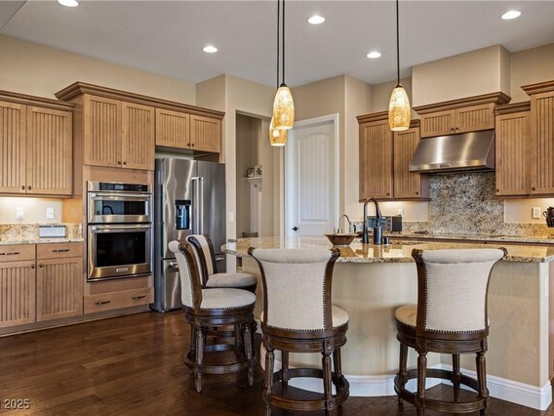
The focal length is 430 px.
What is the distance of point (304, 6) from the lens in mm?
3935

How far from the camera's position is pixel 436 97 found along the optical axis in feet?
17.5

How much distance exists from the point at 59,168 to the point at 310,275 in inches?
143

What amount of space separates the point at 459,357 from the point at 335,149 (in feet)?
12.0

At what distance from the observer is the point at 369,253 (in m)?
2.70

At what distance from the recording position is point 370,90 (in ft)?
20.7

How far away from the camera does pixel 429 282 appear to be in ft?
7.17

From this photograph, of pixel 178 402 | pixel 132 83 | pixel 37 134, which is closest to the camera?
pixel 178 402

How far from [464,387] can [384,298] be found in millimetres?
802

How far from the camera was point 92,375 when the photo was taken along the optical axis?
10.1 feet

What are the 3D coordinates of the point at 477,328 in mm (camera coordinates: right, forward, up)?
(1027, 2196, -616)

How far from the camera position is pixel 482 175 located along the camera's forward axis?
5.14 m

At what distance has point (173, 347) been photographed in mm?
3701

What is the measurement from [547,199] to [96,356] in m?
4.69

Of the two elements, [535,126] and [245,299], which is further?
[535,126]

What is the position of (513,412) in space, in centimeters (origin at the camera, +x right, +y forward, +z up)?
(134, 242, -116)

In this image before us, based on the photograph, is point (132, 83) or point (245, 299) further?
point (132, 83)

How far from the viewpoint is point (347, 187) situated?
584 cm

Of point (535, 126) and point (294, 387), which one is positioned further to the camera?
point (535, 126)

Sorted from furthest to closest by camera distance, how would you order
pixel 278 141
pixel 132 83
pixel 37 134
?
pixel 132 83 > pixel 37 134 > pixel 278 141

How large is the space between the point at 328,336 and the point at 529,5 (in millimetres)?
3617

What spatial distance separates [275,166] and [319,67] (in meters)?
1.71

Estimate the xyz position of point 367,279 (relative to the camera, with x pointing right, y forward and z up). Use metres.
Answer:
(0.57, 2.70, -0.45)
